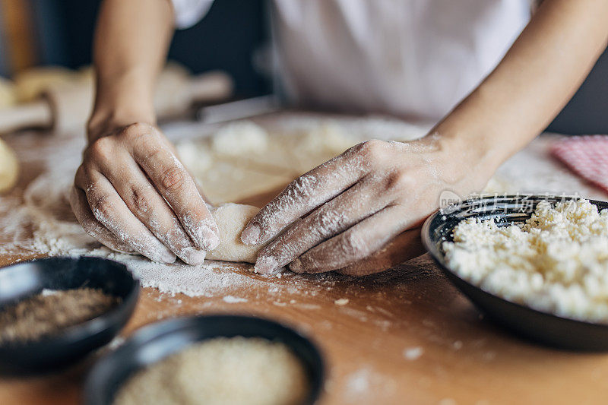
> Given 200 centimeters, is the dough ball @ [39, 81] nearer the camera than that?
yep
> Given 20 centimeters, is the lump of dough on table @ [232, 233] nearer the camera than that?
nope
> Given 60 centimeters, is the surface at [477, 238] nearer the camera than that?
yep
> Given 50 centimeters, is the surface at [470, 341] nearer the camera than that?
yep
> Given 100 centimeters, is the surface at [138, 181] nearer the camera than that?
yep
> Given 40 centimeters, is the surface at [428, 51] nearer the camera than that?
nope
